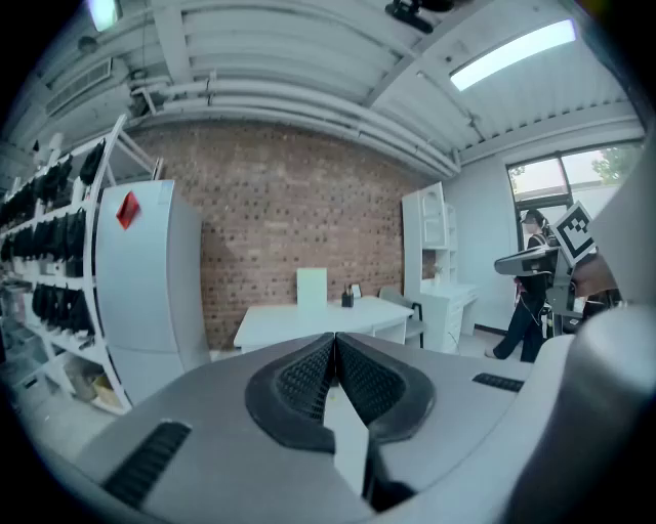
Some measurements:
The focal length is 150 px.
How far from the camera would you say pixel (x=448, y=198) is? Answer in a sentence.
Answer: Pixel (x=448, y=198) sits about 2.33 metres away.
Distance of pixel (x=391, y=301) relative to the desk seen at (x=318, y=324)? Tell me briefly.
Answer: Approximately 1.13 metres.
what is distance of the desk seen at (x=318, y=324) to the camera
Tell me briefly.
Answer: 0.93 metres, roughly.
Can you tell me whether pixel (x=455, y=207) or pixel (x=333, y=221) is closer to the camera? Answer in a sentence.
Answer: Pixel (x=333, y=221) is closest.
